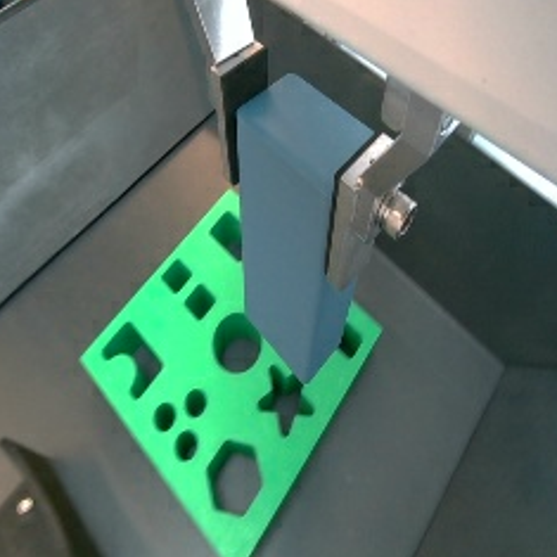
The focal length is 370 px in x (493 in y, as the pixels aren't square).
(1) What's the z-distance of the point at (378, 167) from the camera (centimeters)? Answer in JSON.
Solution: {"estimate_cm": 10.7}
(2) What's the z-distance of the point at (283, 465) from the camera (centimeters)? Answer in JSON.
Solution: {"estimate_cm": 34.4}
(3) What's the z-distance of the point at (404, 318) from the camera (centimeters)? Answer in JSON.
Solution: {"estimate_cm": 45.7}
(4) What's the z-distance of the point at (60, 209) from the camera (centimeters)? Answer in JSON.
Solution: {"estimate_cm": 48.7}
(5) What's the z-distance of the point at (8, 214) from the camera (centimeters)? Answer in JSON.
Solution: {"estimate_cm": 45.8}
